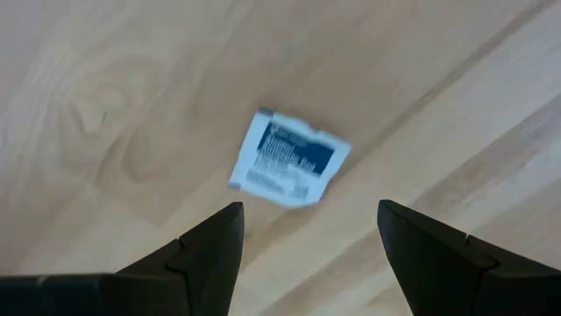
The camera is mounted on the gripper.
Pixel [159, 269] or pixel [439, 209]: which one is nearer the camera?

pixel [159, 269]

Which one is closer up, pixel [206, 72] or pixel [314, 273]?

pixel [206, 72]

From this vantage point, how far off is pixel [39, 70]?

12.9 cm

